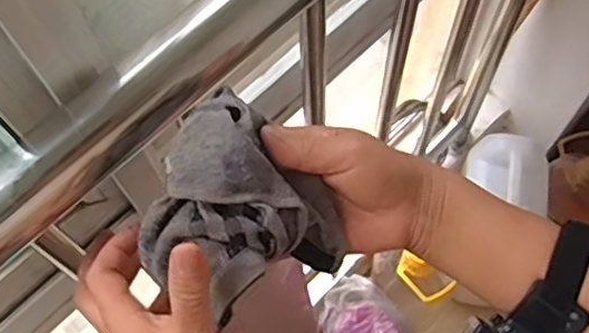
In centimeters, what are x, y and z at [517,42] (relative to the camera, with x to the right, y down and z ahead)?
(38.7, -21.5, 116.7)

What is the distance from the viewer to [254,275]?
1.231 ft

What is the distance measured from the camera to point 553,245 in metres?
0.406

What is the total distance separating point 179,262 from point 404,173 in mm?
151

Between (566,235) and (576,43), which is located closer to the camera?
(566,235)

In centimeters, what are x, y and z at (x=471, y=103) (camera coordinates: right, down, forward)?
(31.1, -11.1, 118.0)

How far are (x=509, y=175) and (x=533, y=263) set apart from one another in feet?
2.752

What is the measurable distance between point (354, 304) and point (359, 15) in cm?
57.6

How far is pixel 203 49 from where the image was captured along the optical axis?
1272mm

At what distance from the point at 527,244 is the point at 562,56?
0.845 m

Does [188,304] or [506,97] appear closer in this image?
[188,304]

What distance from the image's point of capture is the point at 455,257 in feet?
1.367

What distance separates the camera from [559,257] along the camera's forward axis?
402 millimetres

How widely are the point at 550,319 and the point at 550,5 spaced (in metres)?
0.831

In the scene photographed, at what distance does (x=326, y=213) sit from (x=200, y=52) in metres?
0.911

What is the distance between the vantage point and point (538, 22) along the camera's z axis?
1125mm

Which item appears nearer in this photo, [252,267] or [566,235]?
[252,267]

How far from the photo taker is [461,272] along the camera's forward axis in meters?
0.418

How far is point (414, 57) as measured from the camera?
4.335ft

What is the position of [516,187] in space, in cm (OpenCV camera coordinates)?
(39.6, 3.8, 119.8)

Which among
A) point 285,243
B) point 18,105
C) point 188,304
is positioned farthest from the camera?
point 18,105

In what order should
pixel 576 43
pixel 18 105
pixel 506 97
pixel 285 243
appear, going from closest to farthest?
pixel 285 243, pixel 18 105, pixel 576 43, pixel 506 97

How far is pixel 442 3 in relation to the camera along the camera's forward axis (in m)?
1.234
